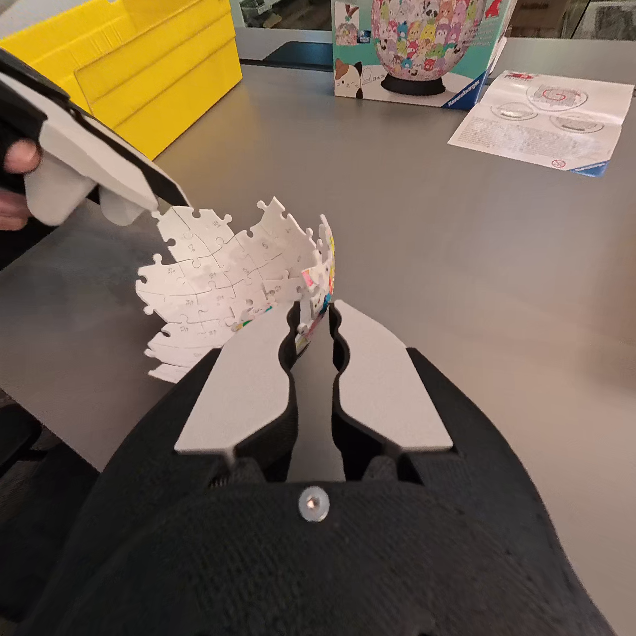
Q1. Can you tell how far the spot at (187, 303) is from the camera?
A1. approximately 18.5cm

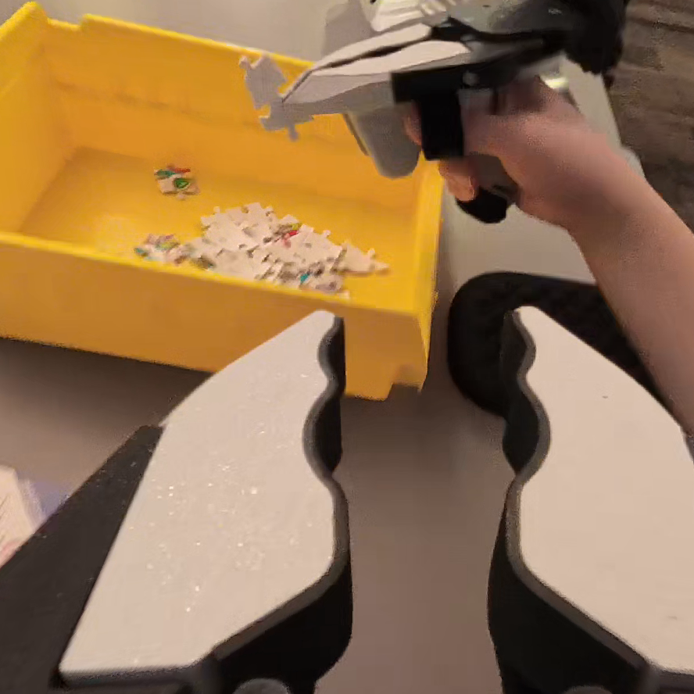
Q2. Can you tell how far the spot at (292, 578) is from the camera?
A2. approximately 7.2cm

